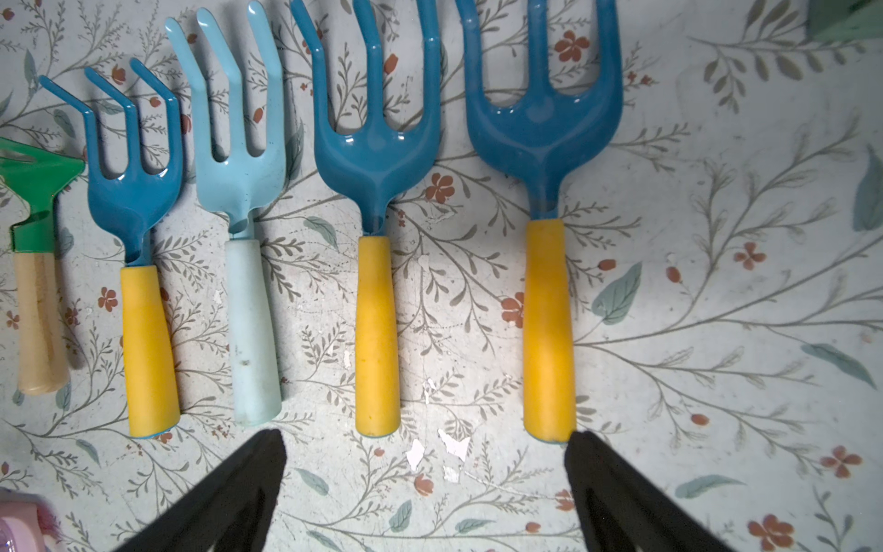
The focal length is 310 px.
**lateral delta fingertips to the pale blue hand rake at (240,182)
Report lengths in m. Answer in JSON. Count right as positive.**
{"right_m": -0.116}

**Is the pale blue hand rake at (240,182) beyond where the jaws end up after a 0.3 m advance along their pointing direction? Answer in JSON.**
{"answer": false}

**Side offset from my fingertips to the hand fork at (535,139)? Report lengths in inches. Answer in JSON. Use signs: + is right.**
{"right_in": 2.0}

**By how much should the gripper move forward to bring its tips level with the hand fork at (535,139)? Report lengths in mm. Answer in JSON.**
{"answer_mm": 104}

